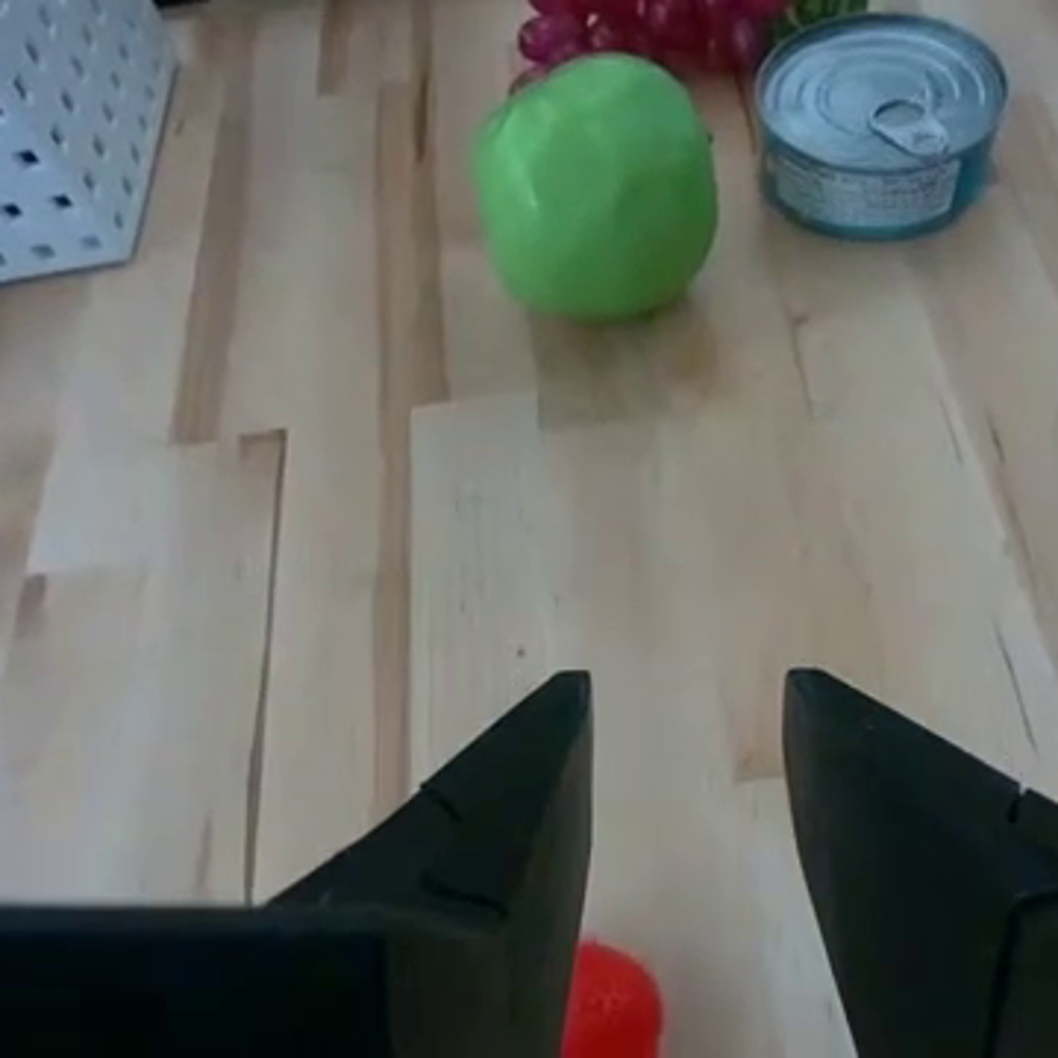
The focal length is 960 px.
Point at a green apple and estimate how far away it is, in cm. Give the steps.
Pixel: (592, 160)
Edge pixels: (575, 62), (618, 317)
Span in the image = sqrt((618 - 575)^2 + (317 - 62)^2) = 259 px
Actual span: about 7.6 cm
Depth = focal length * actual span / span in the image = 960 * 7.6 / 259 = 28.2 cm
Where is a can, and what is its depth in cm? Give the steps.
Pixel: (880, 89)
Edge pixels: (762, 127), (997, 127)
Span in the image = 997 - 762 = 235 px
Actual span: about 7.8 cm
Depth = focal length * actual span / span in the image = 960 * 7.8 / 235 = 31.9 cm
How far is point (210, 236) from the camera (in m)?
0.383
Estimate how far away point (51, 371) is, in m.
0.357
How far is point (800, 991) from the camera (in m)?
0.224
